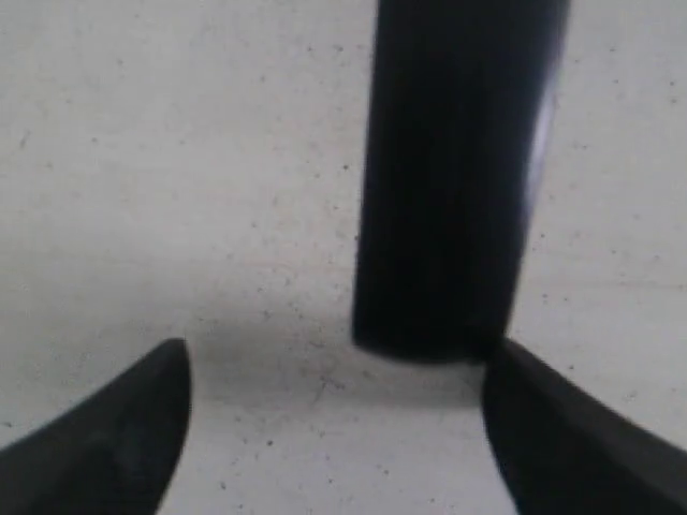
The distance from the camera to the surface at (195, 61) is 4.9 inches.
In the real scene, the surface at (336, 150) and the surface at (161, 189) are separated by 1.7 inches, point to point.
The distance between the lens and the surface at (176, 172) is 5.0 inches.
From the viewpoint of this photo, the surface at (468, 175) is 4.4 inches away.
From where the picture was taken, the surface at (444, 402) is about 5.2 inches away.
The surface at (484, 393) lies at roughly 4.8 inches from the camera.
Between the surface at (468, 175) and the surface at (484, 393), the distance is 2.0 inches.
